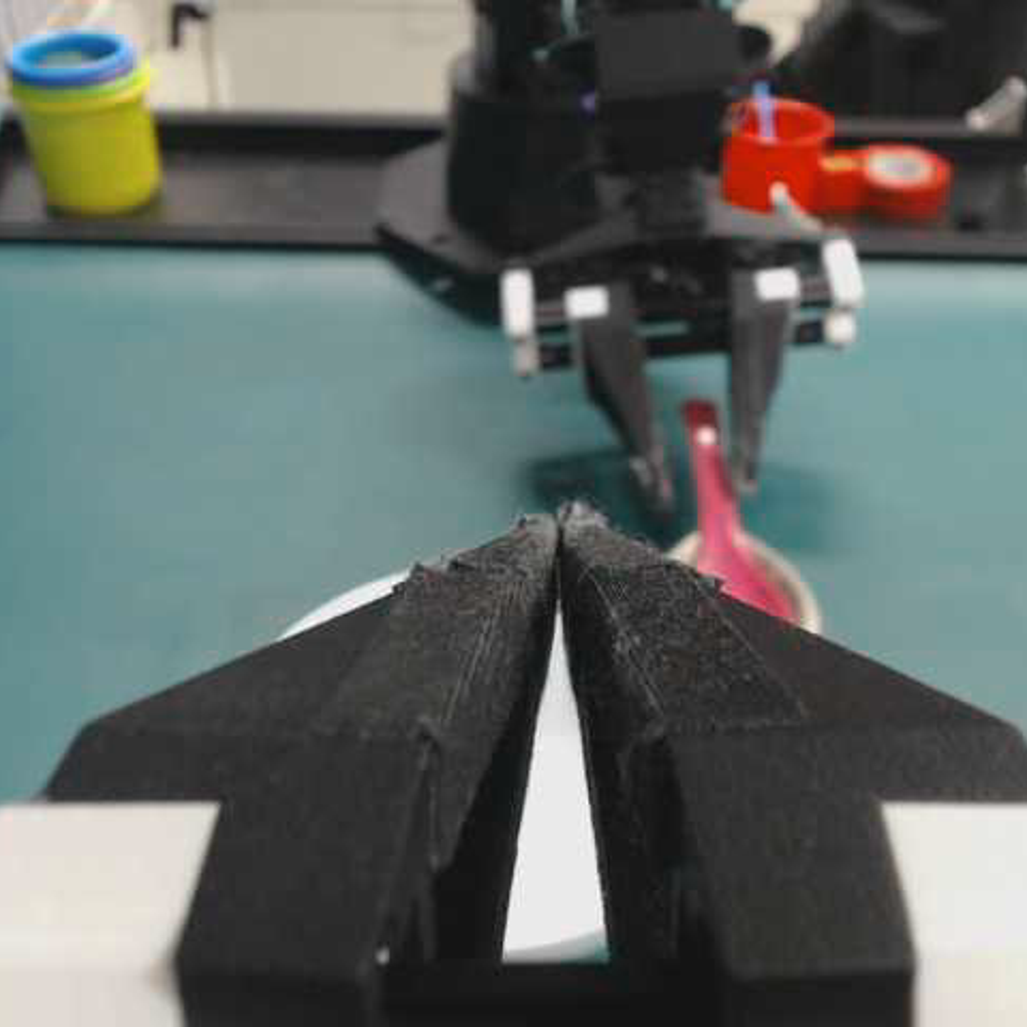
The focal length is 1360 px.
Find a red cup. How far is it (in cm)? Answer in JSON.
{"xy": [775, 152], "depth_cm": 72.6}
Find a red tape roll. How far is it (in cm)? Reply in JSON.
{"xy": [903, 185], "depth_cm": 75.0}
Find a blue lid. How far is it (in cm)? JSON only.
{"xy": [31, 69], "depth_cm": 68.3}
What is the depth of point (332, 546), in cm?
51.1
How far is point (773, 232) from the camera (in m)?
0.507
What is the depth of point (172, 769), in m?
0.066
